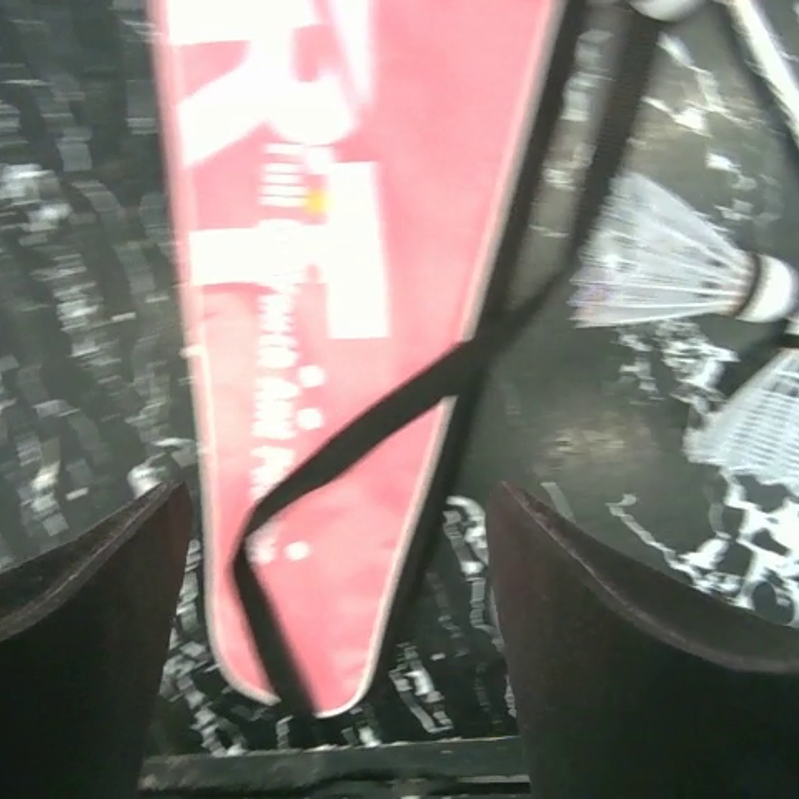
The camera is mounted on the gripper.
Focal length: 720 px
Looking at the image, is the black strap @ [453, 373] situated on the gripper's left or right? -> right
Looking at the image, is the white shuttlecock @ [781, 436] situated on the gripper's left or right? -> right
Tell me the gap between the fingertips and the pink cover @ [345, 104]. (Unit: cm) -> 23.8 cm
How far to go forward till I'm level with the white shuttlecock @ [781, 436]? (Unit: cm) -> 10.1 cm
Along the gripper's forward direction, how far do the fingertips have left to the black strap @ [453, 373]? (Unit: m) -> 0.152 m
